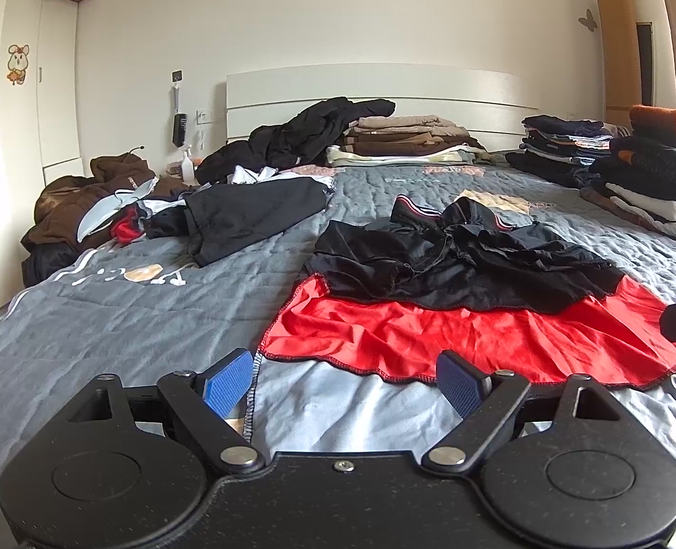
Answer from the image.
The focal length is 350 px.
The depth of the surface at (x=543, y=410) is 83mm.
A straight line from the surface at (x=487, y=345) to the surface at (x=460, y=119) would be 1704mm long.
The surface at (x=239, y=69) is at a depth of 1637mm.
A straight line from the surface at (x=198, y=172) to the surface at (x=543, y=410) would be 1535mm long.
